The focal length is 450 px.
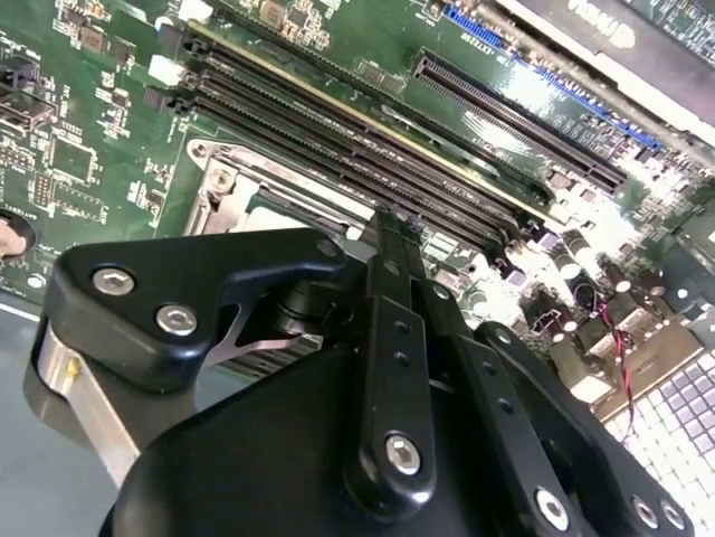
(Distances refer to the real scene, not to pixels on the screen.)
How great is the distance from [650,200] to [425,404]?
15.9 centimetres

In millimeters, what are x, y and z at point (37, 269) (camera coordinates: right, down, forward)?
(-152, 1, 210)

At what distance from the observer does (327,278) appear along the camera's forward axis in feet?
0.357

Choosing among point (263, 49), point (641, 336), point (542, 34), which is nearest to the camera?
point (542, 34)

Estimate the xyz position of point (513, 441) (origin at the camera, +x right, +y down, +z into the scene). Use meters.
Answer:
(0.026, 0.029, 0.074)

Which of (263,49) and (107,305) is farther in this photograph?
(263,49)

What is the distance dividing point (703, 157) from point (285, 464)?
0.105m

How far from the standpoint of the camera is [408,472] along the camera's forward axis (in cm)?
6.1

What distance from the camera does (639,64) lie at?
8.7 centimetres

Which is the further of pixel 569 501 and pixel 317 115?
pixel 317 115

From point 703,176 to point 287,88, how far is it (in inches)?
6.42

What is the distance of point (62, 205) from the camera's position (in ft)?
0.622

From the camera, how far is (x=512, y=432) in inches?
2.98

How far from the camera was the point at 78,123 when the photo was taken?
0.554ft

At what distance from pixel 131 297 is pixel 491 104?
128 mm

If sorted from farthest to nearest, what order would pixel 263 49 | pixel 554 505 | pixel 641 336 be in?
1. pixel 641 336
2. pixel 263 49
3. pixel 554 505

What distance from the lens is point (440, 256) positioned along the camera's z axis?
0.647 feet

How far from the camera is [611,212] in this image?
182mm

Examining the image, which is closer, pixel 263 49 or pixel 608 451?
pixel 608 451

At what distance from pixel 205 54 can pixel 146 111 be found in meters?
0.039

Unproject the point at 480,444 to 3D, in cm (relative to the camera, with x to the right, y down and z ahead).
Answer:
(2.1, 3.0, 7.5)

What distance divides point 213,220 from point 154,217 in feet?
0.096

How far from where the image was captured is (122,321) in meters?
0.067
